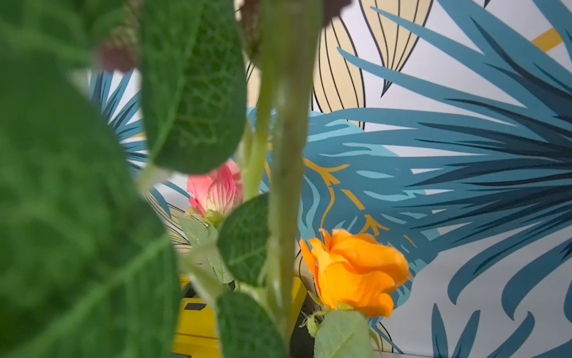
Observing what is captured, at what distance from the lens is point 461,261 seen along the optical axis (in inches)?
17.62

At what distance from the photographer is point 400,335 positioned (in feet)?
1.83

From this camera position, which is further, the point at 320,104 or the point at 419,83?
the point at 320,104

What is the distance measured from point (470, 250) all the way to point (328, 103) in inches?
10.23

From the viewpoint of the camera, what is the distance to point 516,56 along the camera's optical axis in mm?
322

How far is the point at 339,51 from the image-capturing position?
1.241ft

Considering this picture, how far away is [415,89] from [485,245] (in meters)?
0.21

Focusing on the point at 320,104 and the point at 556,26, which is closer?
the point at 556,26

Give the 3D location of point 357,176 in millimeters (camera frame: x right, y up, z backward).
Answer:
(96, 3, -446)

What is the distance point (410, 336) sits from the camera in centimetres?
54.8

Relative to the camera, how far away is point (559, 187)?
1.184 ft

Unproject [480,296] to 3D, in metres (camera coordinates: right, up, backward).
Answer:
(0.271, -0.154, -0.462)

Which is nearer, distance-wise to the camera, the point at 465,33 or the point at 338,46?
the point at 465,33

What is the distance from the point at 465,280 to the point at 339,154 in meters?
0.24

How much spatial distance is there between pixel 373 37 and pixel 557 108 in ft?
0.62

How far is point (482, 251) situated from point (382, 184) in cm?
15.1

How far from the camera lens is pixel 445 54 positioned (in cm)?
34.2

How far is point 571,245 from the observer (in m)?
0.39

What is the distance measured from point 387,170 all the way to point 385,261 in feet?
0.77

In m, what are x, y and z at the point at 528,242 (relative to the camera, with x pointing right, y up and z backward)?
(0.290, -0.072, -0.401)

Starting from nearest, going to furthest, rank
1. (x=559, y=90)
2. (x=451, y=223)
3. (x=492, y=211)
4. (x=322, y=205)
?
(x=559, y=90), (x=492, y=211), (x=451, y=223), (x=322, y=205)

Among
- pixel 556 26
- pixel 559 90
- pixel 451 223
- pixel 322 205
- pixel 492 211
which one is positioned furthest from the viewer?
pixel 322 205

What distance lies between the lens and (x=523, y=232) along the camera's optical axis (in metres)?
0.40
